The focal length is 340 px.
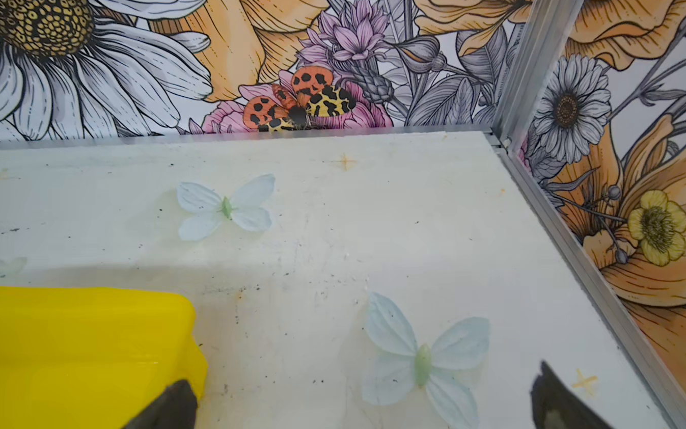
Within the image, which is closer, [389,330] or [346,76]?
[389,330]

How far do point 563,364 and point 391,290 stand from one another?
0.146m

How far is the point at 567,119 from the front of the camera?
40.7 centimetres

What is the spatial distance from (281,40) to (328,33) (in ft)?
0.189

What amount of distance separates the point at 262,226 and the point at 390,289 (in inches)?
5.68

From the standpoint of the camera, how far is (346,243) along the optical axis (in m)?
0.344

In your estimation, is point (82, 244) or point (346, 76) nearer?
point (82, 244)

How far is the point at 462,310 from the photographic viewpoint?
11.66 inches

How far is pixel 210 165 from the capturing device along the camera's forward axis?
418 mm

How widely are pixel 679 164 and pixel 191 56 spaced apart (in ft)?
1.682

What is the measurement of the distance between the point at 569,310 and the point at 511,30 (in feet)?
1.079

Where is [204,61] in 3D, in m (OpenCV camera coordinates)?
(-0.167, -0.174, 0.418)

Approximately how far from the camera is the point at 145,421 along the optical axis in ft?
0.265

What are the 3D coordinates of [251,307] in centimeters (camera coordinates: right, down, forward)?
(-7.7, 7.3, 29.9)

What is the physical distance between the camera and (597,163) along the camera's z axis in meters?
0.368

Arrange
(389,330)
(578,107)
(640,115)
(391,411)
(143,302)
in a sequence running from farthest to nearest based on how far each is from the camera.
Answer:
(578,107)
(640,115)
(389,330)
(391,411)
(143,302)

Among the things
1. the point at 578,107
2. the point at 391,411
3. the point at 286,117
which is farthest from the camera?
the point at 286,117

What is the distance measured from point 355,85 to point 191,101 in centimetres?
21.5

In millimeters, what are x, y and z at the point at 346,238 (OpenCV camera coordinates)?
(4, 23, 349)

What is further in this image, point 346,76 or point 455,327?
point 346,76

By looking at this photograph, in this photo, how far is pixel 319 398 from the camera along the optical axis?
0.252 meters

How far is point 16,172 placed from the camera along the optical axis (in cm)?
40.7

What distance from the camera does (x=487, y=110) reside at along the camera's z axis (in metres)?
0.503
